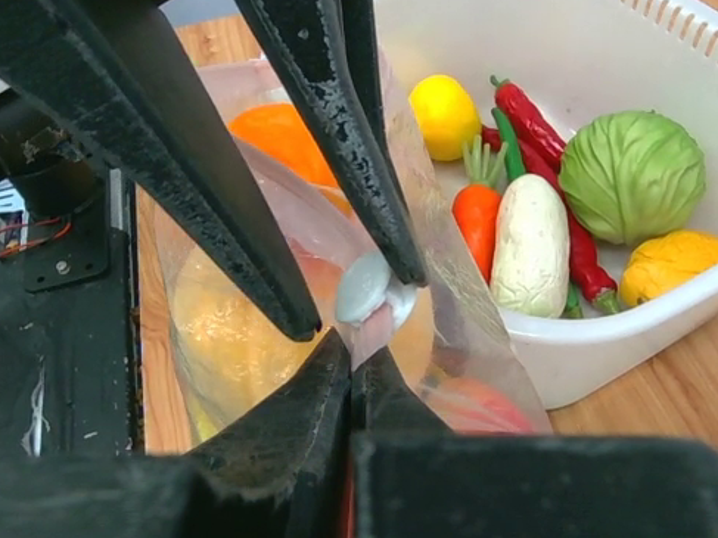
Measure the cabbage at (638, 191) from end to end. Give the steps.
Physical size: about 9.2 cm
Edges: (613, 114), (654, 237)
Apparent size = sqrt((654 - 613)^2 + (237 - 114)^2) = 130 px
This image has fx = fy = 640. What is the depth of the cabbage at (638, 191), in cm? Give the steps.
Distance from the camera = focal length * physical size / apparent size = 640 * 9.2 / 130 = 45.3 cm
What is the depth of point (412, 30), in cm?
52.4
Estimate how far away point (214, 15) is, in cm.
77.5
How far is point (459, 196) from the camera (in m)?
0.50
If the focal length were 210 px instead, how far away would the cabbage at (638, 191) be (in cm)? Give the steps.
Distance from the camera = focal length * physical size / apparent size = 210 * 9.2 / 130 = 14.9 cm
